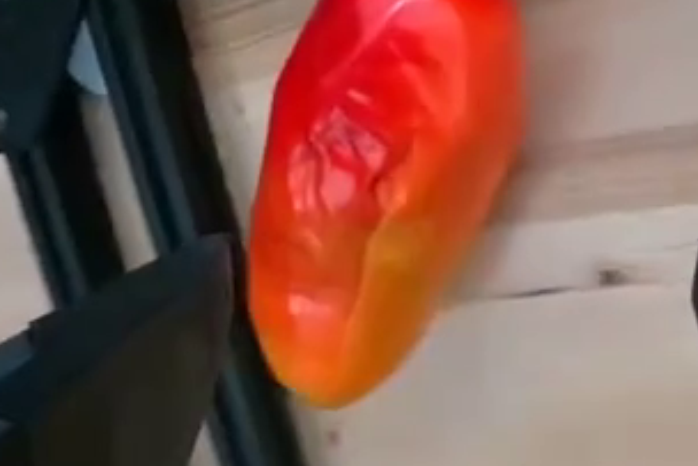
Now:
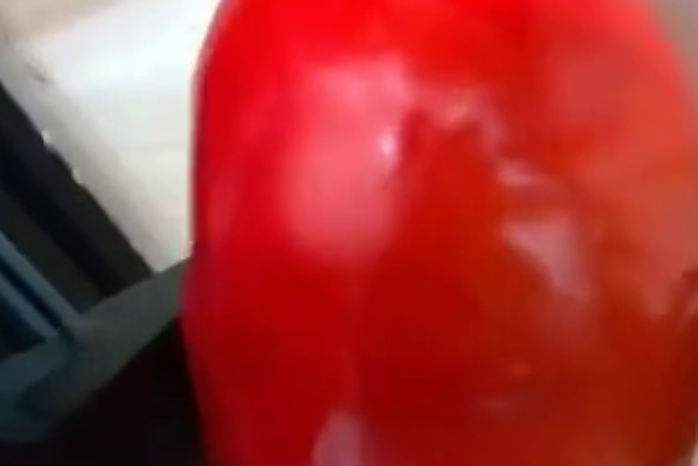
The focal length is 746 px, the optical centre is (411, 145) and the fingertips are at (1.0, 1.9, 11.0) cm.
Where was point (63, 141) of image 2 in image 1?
[229, 156]
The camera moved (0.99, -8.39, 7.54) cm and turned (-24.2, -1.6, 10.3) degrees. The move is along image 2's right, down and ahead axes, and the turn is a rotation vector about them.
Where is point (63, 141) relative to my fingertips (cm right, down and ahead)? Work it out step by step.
Same point in image 1: (229, 156)
Lens distortion: small
Without the rotation = (229, 156) rotated by (24.2, 1.6, -10.3) degrees = (213, -139)
Disparity in y = -139 - 141 = -280 px
Pixels from centre = -139 - 145 = -284 px
Depth = (focal length × move down - pixels from centre × move ahead) / disparity = (746 × (-8.39) - (-284) × 7.54) / (-280) = (-6258.94 - (-2141.36)) / (-280) = -4117.58 / (-280) = 14.7 cm
Right of the camera = (x - centre x) × depth / focal length = (63 - 411) × 14.7 / 746 = -6.9 cm
Down from the camera = (y - centre y) × depth / focal length = (141 - 145) × 14.7 / 746 = -0.1 cm
Offset = (right, down, depth) - fingertips = (-6.9, -0.1, 14.7) - (1.0, 1.9, 11.0) = (-7.9, -2.0, 3.7) cm
Would closing now pinch that exact spot? no
